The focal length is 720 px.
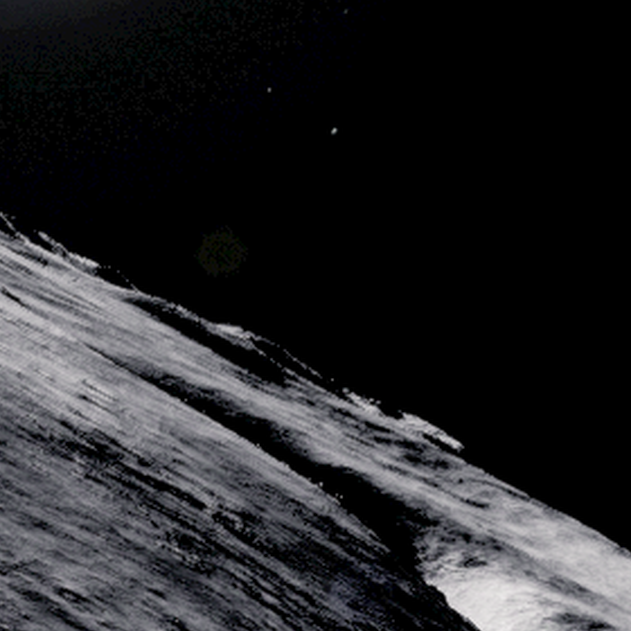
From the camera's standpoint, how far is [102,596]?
38.5 feet

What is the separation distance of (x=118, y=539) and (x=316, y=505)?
19.8m

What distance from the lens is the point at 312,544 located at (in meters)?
26.4

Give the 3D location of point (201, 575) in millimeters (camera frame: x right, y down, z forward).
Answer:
(-2661, 6155, 16015)

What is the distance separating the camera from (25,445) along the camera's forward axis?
661 inches

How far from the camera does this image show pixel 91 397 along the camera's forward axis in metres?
26.9

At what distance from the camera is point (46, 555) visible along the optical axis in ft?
38.8

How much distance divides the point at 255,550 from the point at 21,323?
22566 mm

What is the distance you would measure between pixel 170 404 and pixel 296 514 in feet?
38.7

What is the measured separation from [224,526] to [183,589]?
6782 mm

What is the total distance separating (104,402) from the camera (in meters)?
27.6

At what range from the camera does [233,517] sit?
2290 cm

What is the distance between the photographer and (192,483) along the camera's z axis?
23718 mm

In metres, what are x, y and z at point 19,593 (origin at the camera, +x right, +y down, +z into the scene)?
(-4.38, 4.17, 10.01)

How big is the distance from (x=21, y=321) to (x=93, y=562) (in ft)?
94.2

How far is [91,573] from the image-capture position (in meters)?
12.3

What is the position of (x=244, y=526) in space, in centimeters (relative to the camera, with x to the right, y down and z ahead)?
(-234, 703, 2273)

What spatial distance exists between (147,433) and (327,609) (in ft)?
32.4
